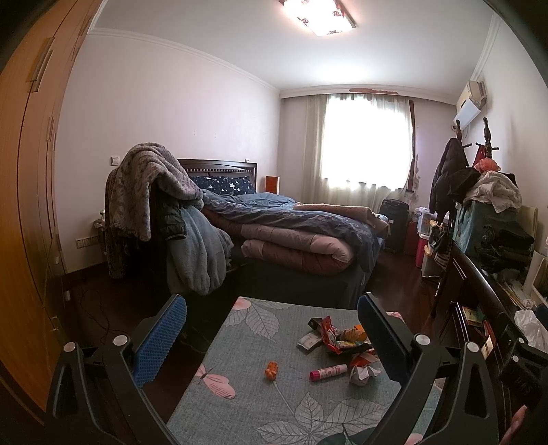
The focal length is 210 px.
Distance of the spot at (388,85) from the lens? Measure in m. 2.27
Distance of the spot at (99,176) from the lens? Measure in m. 1.43
Distance of the spot at (127,302) from the lens? Measure in m. 1.25
Distance of the spot at (175,119) from the lens? Measure in m. 1.98
